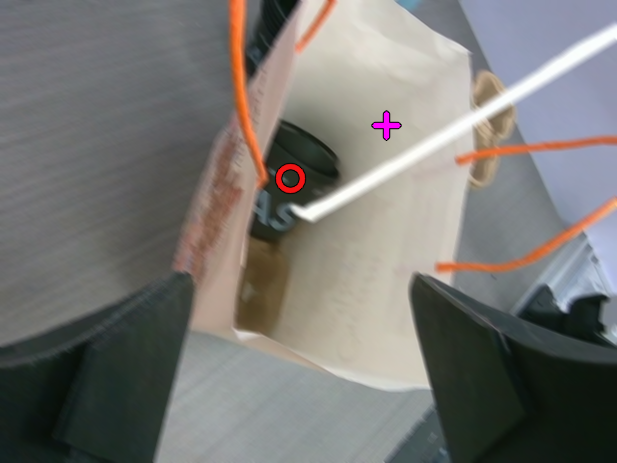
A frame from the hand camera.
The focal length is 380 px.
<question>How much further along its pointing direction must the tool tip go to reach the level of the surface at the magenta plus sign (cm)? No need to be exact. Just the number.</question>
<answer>19</answer>
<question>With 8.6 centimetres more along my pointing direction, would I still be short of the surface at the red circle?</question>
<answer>Yes.</answer>
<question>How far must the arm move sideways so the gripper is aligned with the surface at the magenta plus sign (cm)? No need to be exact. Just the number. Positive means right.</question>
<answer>7</answer>
